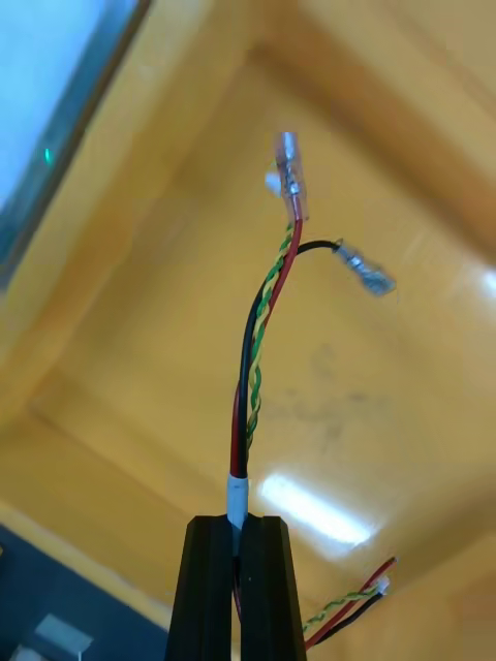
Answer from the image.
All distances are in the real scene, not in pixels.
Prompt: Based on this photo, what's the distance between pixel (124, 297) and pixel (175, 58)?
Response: Pixel (175, 58) lies at a distance from pixel (124, 297) of about 13.6 centimeters.

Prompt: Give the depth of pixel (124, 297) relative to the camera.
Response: The camera sees pixel (124, 297) at a depth of 24.2 centimeters.

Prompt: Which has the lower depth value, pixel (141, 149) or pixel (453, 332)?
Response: Pixel (141, 149) and pixel (453, 332) differ in depth, and the closer of them is pixel (141, 149).

